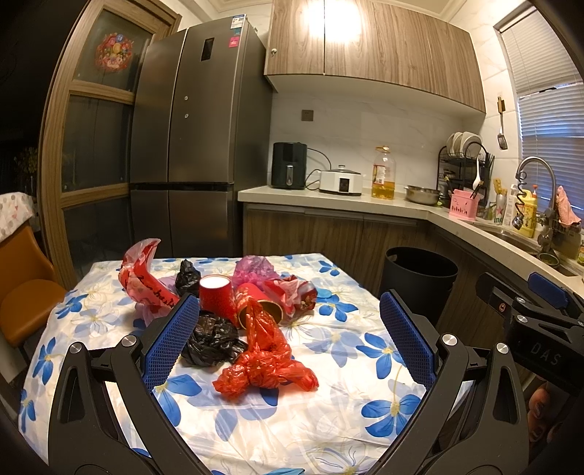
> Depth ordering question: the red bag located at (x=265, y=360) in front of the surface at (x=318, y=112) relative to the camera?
yes
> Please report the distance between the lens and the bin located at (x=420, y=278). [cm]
44.7 cm
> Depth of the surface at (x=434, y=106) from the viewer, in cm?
116.9 cm
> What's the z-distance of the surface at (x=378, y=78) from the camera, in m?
1.020 m
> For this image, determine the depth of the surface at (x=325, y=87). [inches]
50.9 in
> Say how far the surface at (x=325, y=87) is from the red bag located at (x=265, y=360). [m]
1.589 m
